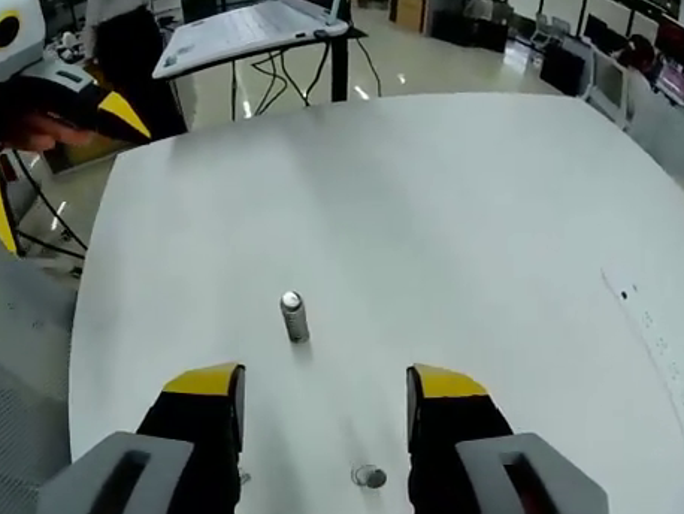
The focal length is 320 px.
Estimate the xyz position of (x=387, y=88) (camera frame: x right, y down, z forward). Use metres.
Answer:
(0.396, -1.370, 2.326)

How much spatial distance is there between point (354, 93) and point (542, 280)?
92.57 inches

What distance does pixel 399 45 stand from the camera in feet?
10.886

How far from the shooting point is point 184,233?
306 millimetres

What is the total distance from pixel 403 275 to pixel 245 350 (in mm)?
151

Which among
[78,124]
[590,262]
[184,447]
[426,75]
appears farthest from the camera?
[426,75]

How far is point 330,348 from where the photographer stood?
0.781ft

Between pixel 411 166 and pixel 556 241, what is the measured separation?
20.7cm

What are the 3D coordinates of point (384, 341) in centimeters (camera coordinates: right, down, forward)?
(3.4, 6.7, 24.3)

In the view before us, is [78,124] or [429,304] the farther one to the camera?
[429,304]

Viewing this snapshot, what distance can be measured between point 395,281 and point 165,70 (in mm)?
364

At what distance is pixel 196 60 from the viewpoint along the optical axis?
0.309 meters

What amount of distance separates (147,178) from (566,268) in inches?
21.17

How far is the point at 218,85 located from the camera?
2397 mm

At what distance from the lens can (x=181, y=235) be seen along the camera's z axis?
303 millimetres

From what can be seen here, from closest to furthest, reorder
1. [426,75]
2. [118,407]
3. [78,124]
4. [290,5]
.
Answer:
[78,124] < [118,407] < [290,5] < [426,75]

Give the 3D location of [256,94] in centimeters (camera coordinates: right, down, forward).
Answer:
(-68.0, -130.3, 224.4)

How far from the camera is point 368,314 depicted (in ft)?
0.846

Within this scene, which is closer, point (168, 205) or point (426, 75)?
point (168, 205)

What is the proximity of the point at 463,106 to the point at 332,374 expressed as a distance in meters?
0.527

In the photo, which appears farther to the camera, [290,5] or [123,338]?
[290,5]

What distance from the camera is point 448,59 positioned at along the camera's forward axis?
121.10 inches

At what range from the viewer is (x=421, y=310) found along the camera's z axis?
261 millimetres
